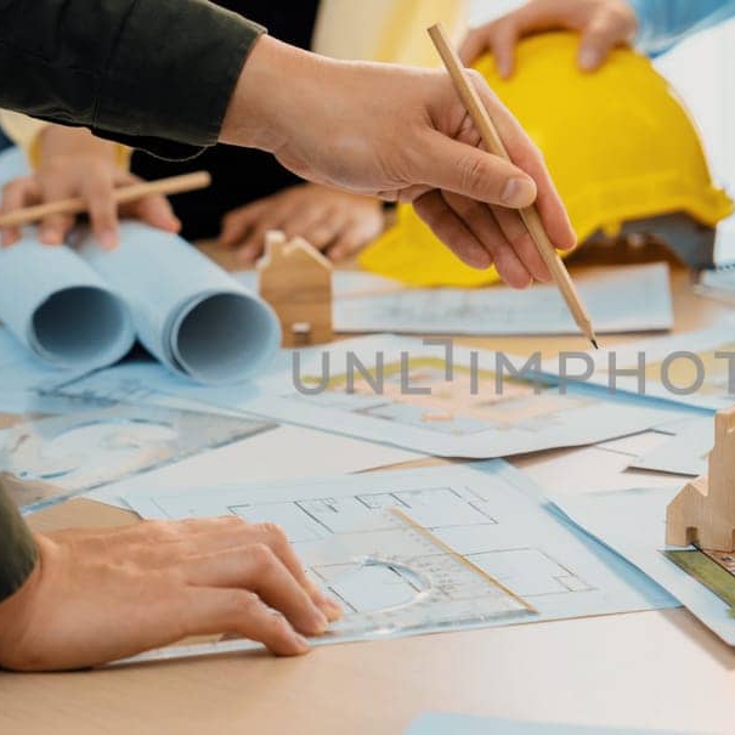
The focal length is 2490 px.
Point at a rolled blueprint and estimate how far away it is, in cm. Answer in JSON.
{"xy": [174, 297], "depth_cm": 152.5}
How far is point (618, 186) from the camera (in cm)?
181.5
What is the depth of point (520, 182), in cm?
126.1
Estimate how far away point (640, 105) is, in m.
1.83
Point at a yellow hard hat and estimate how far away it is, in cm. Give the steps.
Position in the image: (583, 154)
Endpoints: (358, 259), (680, 107)
Apparent span = √((680 - 358)² + (259 - 107)²) = 356 px
Actual span ≈ 26.1 cm
Depth = focal length × actual span / apparent span = 2490 × 26.1 / 356 = 182.6 cm
